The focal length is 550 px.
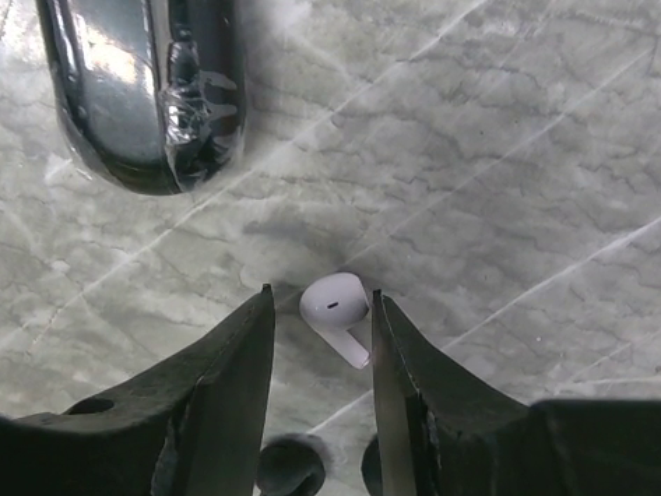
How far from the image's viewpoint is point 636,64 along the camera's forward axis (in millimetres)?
128

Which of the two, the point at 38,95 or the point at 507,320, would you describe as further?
the point at 507,320

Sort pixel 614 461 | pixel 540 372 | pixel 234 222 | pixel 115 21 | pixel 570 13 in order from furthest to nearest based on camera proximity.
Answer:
pixel 540 372 > pixel 234 222 > pixel 570 13 > pixel 115 21 > pixel 614 461

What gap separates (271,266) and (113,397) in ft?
0.239

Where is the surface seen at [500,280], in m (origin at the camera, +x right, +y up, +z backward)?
(0.048, -0.009, -0.153)

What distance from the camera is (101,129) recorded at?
0.363ft

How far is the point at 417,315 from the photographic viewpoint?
0.157 metres

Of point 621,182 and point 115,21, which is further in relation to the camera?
point 621,182

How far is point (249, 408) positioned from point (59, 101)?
0.076 meters

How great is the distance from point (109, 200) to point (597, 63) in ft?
0.413

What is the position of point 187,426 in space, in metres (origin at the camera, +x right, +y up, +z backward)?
(-0.019, -0.024, -0.076)

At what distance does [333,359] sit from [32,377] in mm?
91

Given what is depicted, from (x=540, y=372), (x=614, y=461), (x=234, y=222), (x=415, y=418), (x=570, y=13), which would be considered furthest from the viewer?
(x=540, y=372)

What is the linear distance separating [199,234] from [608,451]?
127 millimetres

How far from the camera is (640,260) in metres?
0.150

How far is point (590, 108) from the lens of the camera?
0.133 metres

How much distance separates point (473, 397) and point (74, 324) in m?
0.122

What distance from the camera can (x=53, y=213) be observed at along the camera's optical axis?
0.144m

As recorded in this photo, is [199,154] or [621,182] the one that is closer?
[199,154]

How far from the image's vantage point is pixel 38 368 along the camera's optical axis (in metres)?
0.165

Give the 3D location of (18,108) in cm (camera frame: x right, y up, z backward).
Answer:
(-7.6, 3.4, -13.3)

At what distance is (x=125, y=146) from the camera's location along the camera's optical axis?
112 mm

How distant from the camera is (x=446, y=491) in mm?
54
